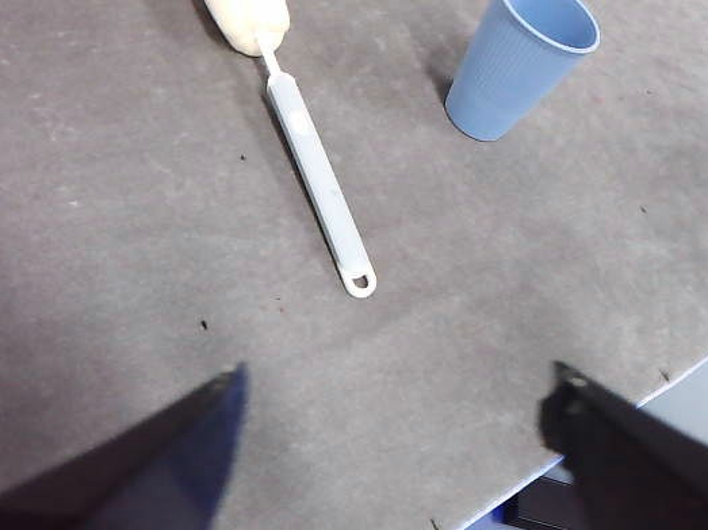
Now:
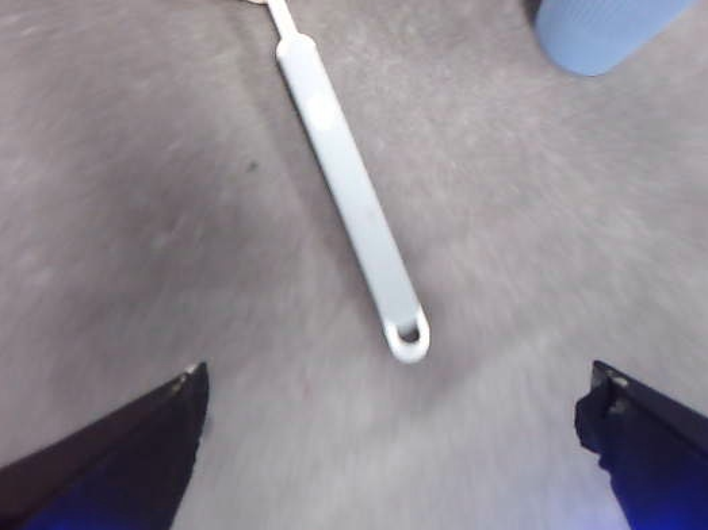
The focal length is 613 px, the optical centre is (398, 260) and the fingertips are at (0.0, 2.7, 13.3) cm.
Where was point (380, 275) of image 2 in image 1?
[340, 237]
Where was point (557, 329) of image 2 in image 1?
[465, 294]
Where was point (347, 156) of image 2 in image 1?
[317, 154]
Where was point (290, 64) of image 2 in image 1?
[277, 90]
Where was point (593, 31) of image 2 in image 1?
[488, 99]
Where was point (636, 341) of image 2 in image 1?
[522, 311]
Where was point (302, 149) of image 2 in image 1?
[280, 151]
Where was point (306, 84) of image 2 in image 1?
[288, 104]
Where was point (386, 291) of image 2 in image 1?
[344, 249]
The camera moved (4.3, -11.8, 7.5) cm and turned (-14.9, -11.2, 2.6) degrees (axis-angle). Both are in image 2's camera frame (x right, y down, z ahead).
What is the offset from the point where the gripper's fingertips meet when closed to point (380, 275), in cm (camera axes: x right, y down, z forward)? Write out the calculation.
In image 1: (340, 237)
Lens distortion: small
With the camera's turn undone = (340, 237) rotated by (14.9, 11.2, -2.6) degrees = (456, 72)
Shift in y = 72 − 275 = -203 px
Pixels from centre = 72 − 260 = -188 px
Depth = (focal length × move down − pixels from centre × move ahead) ÷ shift = (613 × (-11.8) − (-188) × 7.5) ÷ (-203) = (-7233.4 − (-1410)) ÷ (-203) = -5823.4 ÷ (-203) = 28.7 cm
Right of the camera = (x − centre x) × depth ÷ focal length = (380 − 398) × 28.7 ÷ 613 = -0.8 cm
Down from the camera = (y − centre y) × depth ÷ focal length = (275 − 260) × 28.7 ÷ 613 = 0.7 cm
From the fingertips = (right, down, depth) − fingertips = (-0.8, 0.7, 28.7) − (0.0, 2.7, 13.3) = (-0.8, -2.0, 15.4) cm
If I closed now, would that point be between the fingertips? no
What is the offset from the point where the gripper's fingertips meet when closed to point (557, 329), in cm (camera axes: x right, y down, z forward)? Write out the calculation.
In image 1: (465, 294)
Lens distortion: small
With the camera's turn undone = (465, 294) rotated by (14.9, 11.2, -2.6) degrees = (592, 124)
Shift in y = 124 − 329 = -205 px
Pixels from centre = 124 − 260 = -136 px
Depth = (focal length × move down − pixels from centre × move ahead) ÷ shift = (613 × (-11.8) − (-136) × 7.5) ÷ (-205) = (-7233.4 − (-1020)) ÷ (-205) = -6213.4 ÷ (-205) = 30.3 cm
Right of the camera = (x − centre x) × depth ÷ focal length = (557 − 398) × 30.3 ÷ 613 = 7.9 cm
Down from the camera = (y − centre y) × depth ÷ focal length = (329 − 260) × 30.3 ÷ 613 = 3.4 cm
From the fingertips = (right, down, depth) − fingertips = (7.9, 3.4, 30.3) − (0.0, 2.7, 13.3) = (7.9, 0.7, 17.0) cm
If I closed now, would that point be between the fingertips? no
